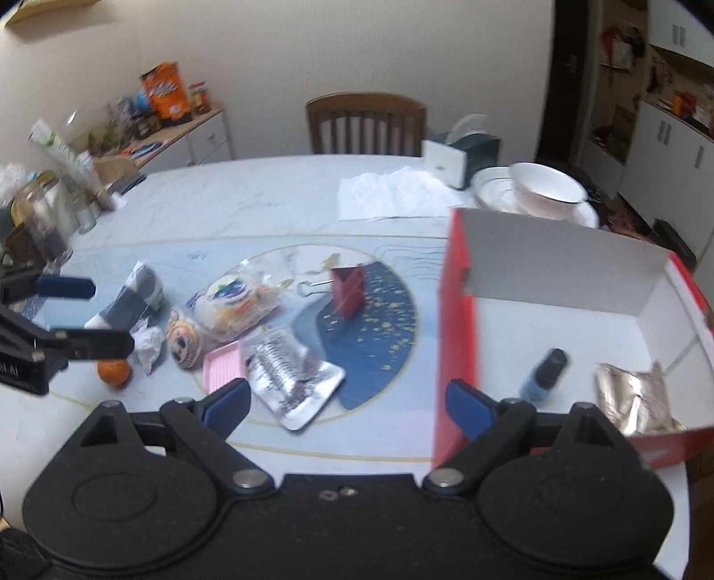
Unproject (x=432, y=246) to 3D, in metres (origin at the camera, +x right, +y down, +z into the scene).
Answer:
(0.108, -0.076, 0.423)

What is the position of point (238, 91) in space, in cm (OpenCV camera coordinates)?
(-44.5, -86.0, 108.6)

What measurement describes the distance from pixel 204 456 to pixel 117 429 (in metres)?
0.029

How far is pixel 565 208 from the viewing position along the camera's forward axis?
347 mm

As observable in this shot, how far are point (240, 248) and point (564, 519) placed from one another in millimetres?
458

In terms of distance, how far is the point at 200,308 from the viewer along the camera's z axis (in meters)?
0.307

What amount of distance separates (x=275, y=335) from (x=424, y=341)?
0.483 feet

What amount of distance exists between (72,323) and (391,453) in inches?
17.89

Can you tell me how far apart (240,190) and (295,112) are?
2.620ft

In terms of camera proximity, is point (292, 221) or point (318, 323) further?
point (292, 221)

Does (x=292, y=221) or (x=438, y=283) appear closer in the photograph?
(x=438, y=283)

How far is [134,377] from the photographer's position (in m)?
0.296

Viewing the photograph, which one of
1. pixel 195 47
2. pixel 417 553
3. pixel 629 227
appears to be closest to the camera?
pixel 417 553

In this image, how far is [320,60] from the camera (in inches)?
38.94

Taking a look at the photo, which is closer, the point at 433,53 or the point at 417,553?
the point at 417,553

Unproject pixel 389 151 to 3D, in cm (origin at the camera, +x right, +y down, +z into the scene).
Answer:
(15.7, -59.9, 119.6)

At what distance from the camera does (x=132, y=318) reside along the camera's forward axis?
304 mm

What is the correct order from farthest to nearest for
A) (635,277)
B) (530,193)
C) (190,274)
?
(190,274) → (530,193) → (635,277)

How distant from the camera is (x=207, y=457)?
0.199ft

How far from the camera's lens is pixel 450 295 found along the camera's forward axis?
271 millimetres

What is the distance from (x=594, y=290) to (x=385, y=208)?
0.318 metres

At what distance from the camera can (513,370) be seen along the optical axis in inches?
11.18

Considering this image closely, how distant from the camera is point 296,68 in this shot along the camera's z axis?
3.340 ft
